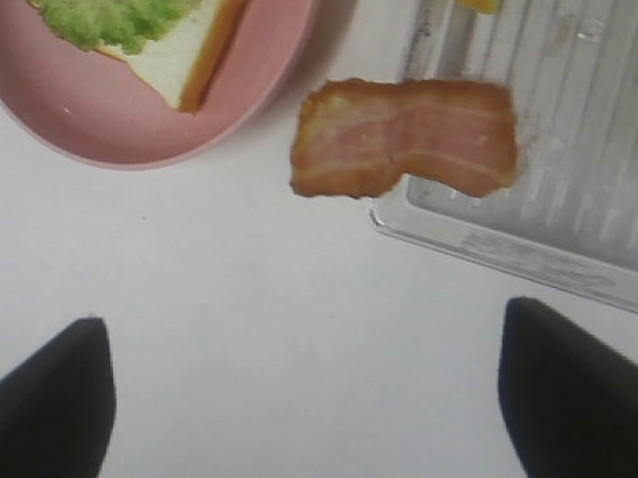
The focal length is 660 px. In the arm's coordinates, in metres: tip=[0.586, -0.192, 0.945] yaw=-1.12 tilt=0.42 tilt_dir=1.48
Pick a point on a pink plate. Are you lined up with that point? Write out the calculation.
Pink plate: pixel (83, 101)
Going straight down, the gripper lands at: (440, 190)
Offset right in the image ~ -0.191 m
Offset up in the image ~ 0.037 m
Image right, in the arm's axes = (cos(yaw), sin(yaw)) = (cos(-1.12), sin(-1.12)) = (0.436, -0.900)
Image up, in the arm's axes = (-sin(yaw), cos(yaw)) = (0.900, 0.436)
Move = offset right * image right + offset up * image up = -0.191 * (0.436, -0.900) + 0.037 * (0.900, 0.436) = (-0.050, 0.188) m
Target = tip + move = (0.586, -0.192) + (-0.050, 0.188) = (0.536, -0.004) m
Distance to move = sqrt((-0.050)**2 + 0.188**2) = 0.195 m
Lined up (within 0.02 m)? 0.195 >= 0.02, so no
